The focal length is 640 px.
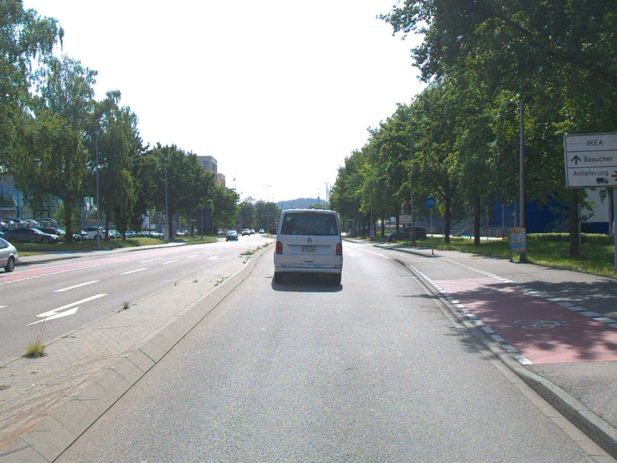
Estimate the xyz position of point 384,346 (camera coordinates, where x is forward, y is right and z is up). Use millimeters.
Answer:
(8521, 1001, -1455)

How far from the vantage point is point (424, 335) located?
948 centimetres

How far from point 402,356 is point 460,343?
149cm

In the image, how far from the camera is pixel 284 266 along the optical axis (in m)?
16.3

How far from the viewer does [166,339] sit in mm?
8072

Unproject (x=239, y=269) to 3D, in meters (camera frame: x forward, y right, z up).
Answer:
(20.73, -2.22, -1.16)

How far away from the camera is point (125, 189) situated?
57.4 meters

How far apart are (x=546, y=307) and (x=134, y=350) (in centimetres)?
818

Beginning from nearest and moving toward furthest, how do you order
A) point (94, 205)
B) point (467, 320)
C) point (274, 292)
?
point (467, 320)
point (274, 292)
point (94, 205)

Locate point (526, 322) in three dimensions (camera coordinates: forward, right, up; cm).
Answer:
(1045, 353, -140)

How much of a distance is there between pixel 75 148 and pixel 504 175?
2412cm

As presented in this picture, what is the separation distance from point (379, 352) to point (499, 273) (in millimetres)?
12822

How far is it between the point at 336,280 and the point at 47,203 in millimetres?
42962

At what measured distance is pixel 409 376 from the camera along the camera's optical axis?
22.5ft

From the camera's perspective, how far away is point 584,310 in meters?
11.4

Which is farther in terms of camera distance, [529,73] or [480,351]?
[529,73]

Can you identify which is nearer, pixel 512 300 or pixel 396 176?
pixel 512 300

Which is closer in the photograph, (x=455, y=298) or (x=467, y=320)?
(x=467, y=320)

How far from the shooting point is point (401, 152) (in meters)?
55.7

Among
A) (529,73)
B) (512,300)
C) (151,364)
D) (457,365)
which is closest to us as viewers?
(151,364)

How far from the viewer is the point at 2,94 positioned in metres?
33.7

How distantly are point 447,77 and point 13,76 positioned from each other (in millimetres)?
26377

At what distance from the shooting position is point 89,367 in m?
6.12
